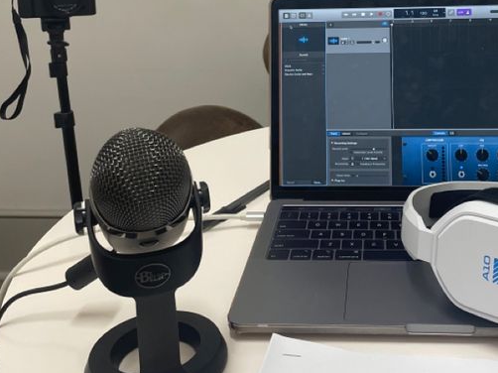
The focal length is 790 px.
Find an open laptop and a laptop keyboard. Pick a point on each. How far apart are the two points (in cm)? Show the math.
Open laptop: pixel (399, 141), depth ≈ 72.2 cm
Laptop keyboard: pixel (338, 234), depth ≈ 66.4 cm
Offset across the image ≈ 9.2 cm
Depth offset = 72.2 - 66.4 = 5.8 cm
Distance = sqrt(offset across the image^2 + depth offset^2) = sqrt(9.2^2 + 5.8^2) = 10.9 cm
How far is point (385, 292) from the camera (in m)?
0.585
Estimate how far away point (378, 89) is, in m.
0.725
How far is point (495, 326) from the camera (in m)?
0.545
